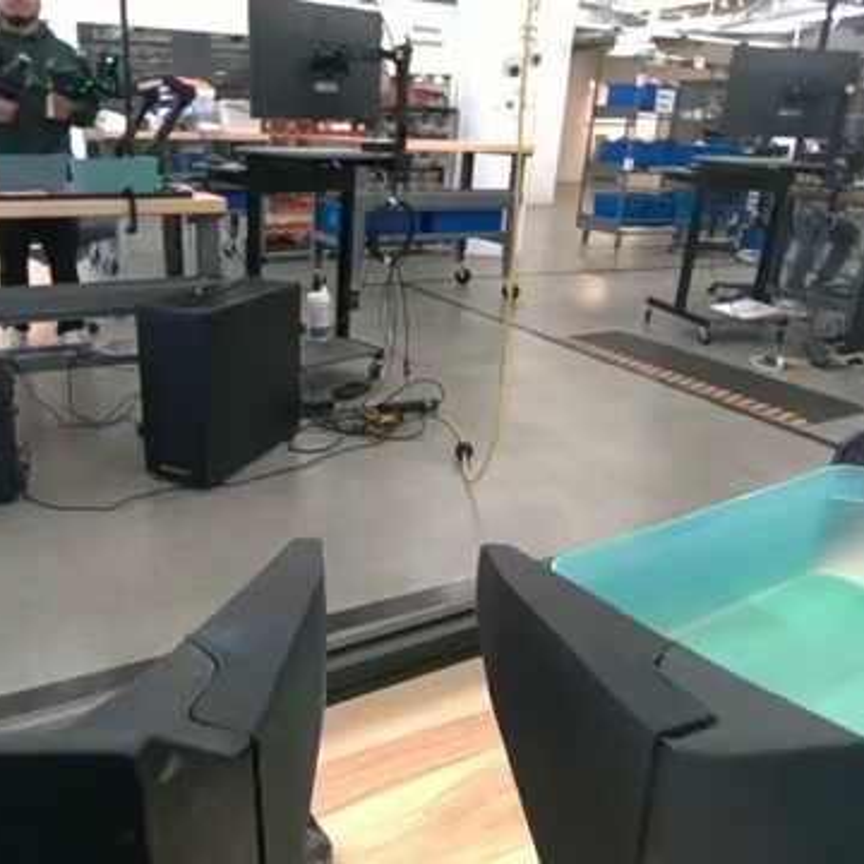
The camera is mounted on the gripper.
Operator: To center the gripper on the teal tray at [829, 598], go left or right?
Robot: Right.
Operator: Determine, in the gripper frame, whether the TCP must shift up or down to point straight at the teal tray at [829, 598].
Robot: Down.
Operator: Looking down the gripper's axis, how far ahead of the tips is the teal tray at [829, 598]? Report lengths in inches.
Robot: 11.1 inches.
